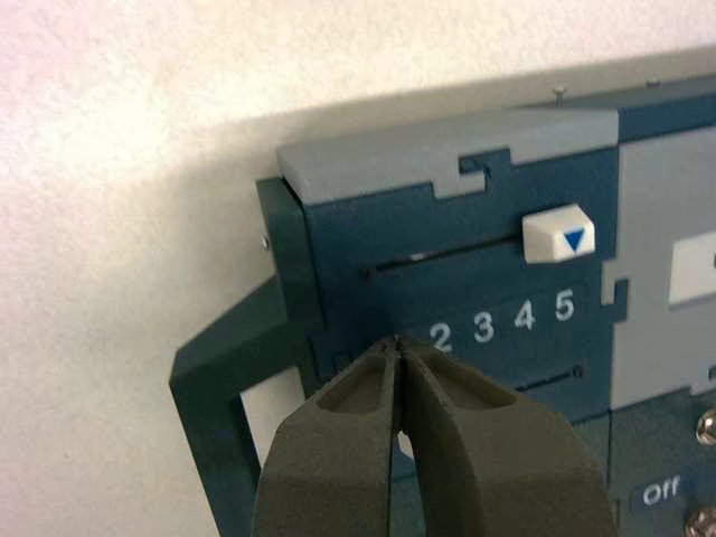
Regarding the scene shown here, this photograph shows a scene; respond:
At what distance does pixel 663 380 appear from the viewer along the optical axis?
183 millimetres

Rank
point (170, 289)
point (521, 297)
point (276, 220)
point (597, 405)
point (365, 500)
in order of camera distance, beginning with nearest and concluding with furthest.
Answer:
point (365, 500) < point (276, 220) < point (521, 297) < point (597, 405) < point (170, 289)

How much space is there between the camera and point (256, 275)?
22.4 centimetres

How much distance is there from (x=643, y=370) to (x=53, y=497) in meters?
0.270

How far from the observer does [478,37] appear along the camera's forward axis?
0.215 m

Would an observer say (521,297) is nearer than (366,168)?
No

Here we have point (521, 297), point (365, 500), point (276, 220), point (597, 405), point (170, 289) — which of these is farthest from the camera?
point (170, 289)

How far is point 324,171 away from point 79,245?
0.131m

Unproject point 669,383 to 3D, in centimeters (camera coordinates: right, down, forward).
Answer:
(12.1, 4.5, 18.4)

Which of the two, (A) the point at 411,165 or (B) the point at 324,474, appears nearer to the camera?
(B) the point at 324,474

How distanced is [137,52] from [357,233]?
4.86 inches

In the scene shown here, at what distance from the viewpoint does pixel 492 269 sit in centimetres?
15.0

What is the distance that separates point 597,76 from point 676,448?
0.173 m

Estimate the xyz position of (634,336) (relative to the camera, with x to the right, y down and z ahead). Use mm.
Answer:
(101, 25, 173)

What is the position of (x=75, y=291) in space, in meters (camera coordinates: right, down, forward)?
(-0.121, 0.010, 0.208)

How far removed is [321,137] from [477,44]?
82mm

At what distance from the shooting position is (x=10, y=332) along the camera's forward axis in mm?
207

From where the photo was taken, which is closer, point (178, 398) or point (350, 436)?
point (350, 436)

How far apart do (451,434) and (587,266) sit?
0.328 ft

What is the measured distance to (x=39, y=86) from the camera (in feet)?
0.603

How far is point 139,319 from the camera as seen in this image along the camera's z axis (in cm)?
21.8

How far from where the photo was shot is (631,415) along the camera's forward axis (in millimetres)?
185

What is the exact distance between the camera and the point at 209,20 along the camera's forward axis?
19.0cm
